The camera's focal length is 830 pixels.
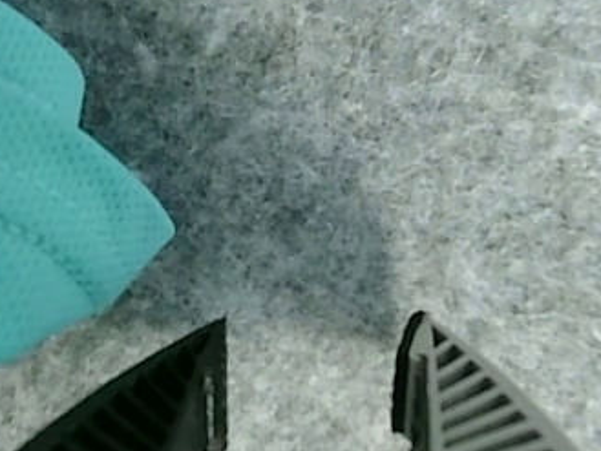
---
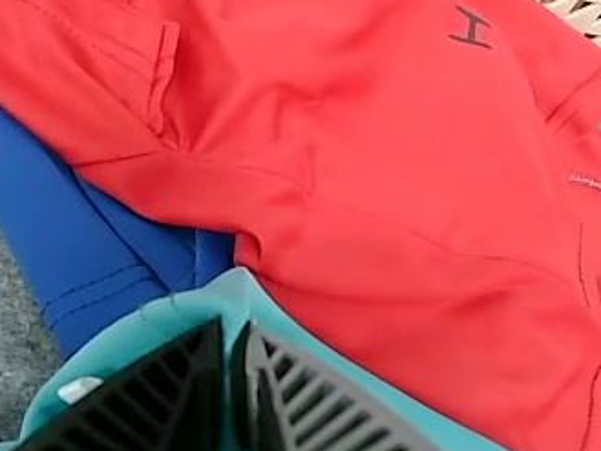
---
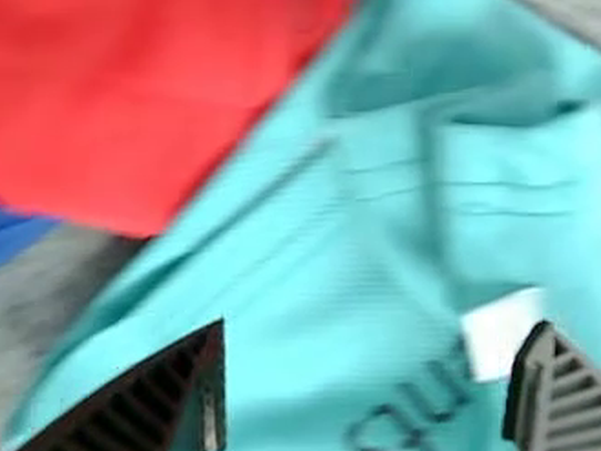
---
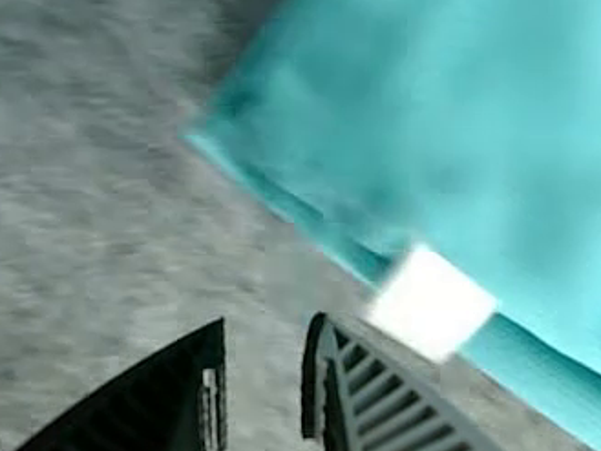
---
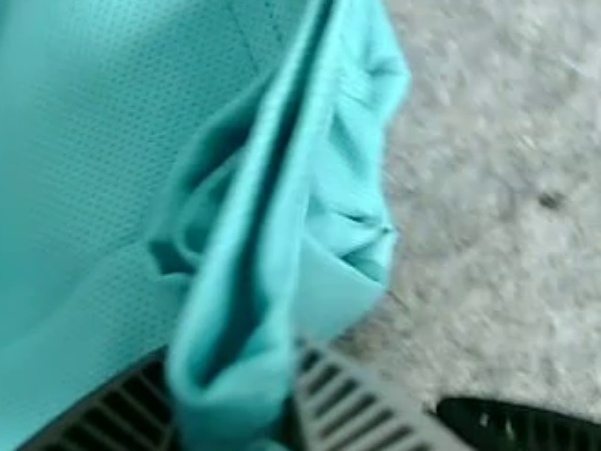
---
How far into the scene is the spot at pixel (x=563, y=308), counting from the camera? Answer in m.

approximately 0.209 m

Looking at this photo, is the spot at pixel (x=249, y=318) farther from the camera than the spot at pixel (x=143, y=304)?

no

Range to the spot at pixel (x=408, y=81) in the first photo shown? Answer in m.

approximately 0.128 m

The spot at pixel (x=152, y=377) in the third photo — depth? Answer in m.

approximately 0.114 m

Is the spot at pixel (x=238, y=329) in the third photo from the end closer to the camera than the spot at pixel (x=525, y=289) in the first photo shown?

no

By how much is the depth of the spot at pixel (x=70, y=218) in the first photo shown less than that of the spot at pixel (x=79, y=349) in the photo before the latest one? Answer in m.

0.044 m

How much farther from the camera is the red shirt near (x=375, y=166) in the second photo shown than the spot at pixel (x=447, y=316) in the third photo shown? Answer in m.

0.067 m

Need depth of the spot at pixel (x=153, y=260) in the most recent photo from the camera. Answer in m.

approximately 0.152 m

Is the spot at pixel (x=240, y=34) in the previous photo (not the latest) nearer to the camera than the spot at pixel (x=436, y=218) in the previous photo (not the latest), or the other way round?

the spot at pixel (x=436, y=218) in the previous photo (not the latest)

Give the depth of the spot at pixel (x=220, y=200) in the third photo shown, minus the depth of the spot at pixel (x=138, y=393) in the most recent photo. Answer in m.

0.071 m

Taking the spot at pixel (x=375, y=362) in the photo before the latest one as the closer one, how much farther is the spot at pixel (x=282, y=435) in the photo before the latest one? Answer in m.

approximately 0.031 m

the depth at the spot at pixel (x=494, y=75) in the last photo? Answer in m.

approximately 0.196 m

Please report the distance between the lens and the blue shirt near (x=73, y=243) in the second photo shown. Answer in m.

approximately 0.220 m

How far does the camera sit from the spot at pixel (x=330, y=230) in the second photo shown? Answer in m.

approximately 0.242 m

